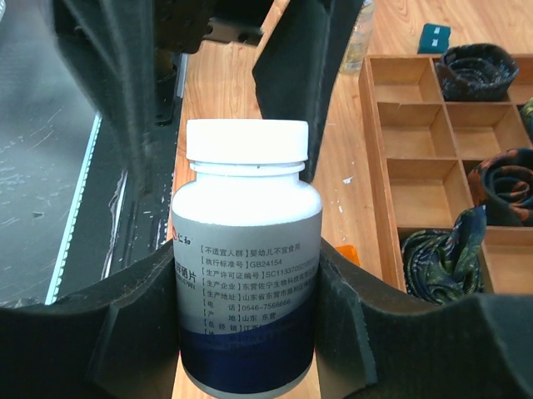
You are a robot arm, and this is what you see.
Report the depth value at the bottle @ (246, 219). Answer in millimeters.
about 86 mm
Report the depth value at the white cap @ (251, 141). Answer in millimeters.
about 87 mm
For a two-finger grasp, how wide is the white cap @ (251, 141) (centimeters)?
about 1.2 cm
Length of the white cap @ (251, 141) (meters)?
about 0.036 m
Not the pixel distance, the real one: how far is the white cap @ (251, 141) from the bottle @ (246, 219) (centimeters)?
about 2.1 cm
